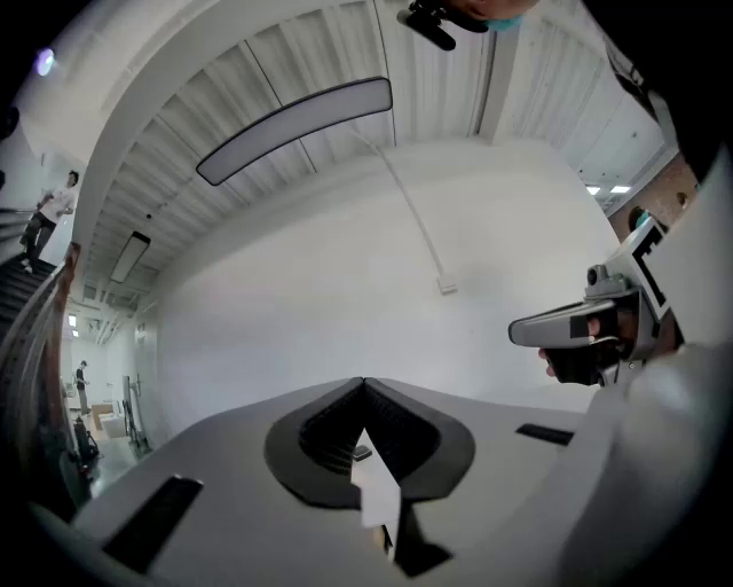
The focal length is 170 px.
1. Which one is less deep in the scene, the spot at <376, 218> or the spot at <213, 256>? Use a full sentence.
In this photo, of the spot at <376, 218> and the spot at <213, 256>, the one closer to the camera is the spot at <376, 218>.
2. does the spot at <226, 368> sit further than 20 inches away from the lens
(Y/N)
Y.
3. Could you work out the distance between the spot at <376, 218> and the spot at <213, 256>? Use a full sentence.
The segment joining the spot at <376, 218> and the spot at <213, 256> has a length of 60.0 inches.
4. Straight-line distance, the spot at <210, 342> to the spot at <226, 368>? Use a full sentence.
From the spot at <210, 342> to the spot at <226, 368> it is 11.4 inches.
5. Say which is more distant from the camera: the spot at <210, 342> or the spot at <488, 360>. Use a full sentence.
Of the pair the spot at <210, 342> and the spot at <488, 360>, the one farther out is the spot at <210, 342>.
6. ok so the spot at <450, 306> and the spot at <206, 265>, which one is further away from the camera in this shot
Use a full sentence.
Measured from the camera, the farther of the spot at <450, 306> and the spot at <206, 265> is the spot at <206, 265>.
